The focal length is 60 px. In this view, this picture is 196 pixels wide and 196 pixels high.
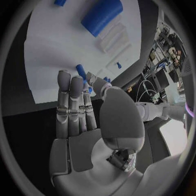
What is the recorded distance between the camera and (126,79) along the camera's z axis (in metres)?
0.48

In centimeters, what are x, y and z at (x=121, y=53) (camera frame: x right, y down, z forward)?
(8.6, -12.3, 15.4)

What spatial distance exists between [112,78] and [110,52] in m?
0.20

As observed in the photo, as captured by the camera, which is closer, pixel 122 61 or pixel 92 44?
pixel 92 44

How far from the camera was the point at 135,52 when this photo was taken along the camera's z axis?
0.17 m

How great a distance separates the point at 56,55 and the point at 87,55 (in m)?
0.07

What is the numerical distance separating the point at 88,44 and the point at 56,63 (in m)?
0.08

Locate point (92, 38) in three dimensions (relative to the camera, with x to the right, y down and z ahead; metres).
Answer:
(-0.009, -0.099, 0.088)

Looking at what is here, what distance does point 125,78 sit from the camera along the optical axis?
0.45 m

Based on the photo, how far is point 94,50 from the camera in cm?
11.6

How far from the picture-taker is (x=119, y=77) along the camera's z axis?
35.6 centimetres

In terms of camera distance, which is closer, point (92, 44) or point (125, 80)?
point (92, 44)

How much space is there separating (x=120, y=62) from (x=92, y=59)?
5.19 inches

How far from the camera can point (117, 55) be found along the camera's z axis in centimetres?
15.8

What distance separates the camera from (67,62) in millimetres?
107

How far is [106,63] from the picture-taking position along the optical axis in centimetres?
17.7

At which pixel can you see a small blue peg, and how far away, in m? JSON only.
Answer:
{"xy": [81, 71], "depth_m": 0.115}

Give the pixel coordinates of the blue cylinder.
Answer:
[102, 16]

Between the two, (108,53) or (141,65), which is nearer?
(108,53)
